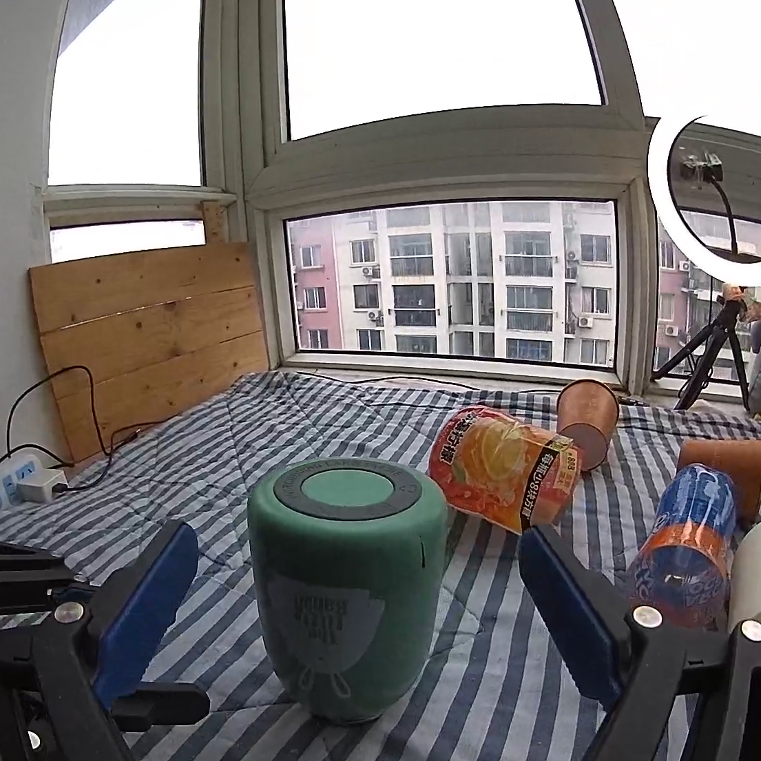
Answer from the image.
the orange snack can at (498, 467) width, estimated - 75 mm
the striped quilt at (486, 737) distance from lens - 148 mm
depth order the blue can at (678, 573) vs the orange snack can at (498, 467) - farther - The orange snack can
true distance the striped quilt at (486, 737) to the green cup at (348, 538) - 135 mm
